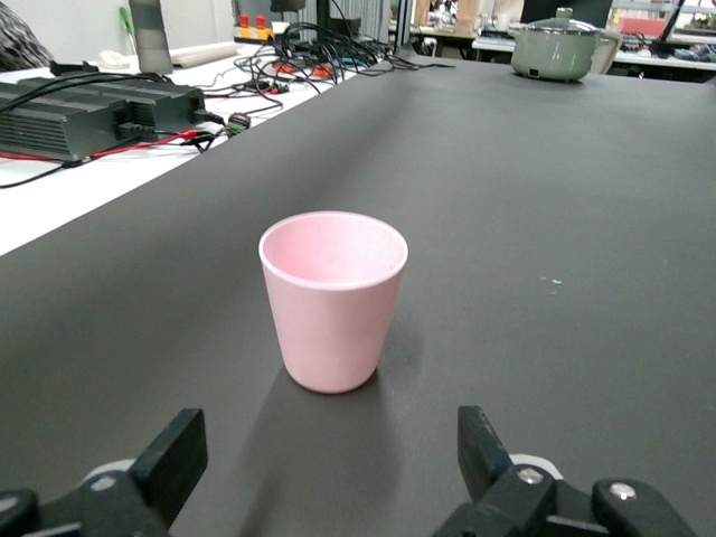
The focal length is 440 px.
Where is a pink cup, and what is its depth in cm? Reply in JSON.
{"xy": [331, 263], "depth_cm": 26.2}
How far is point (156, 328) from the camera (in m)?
0.285
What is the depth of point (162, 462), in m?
0.118
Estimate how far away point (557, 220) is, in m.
0.465
